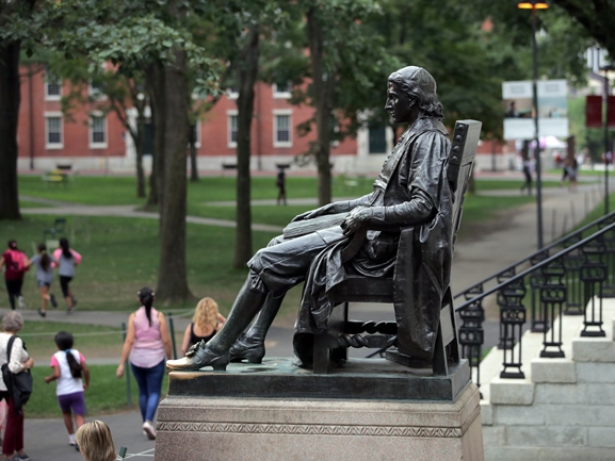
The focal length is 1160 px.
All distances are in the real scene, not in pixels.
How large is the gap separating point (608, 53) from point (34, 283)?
15.4 metres

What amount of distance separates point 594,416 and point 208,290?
46.5 ft

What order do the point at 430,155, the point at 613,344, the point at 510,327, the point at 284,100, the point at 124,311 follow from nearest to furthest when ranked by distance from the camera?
the point at 430,155 → the point at 613,344 → the point at 510,327 → the point at 124,311 → the point at 284,100

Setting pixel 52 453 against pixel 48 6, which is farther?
pixel 48 6

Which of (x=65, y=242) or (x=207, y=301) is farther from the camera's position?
(x=65, y=242)

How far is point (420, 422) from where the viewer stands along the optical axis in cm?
718

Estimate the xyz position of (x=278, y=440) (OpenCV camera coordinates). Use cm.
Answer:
(-18, 133, 733)

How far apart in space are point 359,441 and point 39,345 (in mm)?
12127

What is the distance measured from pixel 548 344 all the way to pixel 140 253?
20260mm

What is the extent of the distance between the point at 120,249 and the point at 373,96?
8287 mm

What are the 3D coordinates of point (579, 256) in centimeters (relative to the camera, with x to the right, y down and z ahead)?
(310, 29, 1323)

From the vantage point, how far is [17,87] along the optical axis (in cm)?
3781

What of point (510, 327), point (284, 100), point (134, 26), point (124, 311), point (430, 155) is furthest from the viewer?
point (284, 100)

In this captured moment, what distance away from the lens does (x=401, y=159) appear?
7471 millimetres

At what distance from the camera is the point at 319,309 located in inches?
290

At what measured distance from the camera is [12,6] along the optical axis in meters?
15.5

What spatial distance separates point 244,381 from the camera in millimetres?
7481

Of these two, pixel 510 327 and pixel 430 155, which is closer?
pixel 430 155

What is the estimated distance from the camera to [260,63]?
50.1 meters

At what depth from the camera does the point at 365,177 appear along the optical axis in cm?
6441

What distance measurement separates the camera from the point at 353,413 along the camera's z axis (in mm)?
7271

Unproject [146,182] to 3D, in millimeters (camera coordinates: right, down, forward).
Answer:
(-8375, -2496, 60521)

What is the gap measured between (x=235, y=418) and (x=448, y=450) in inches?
53.6
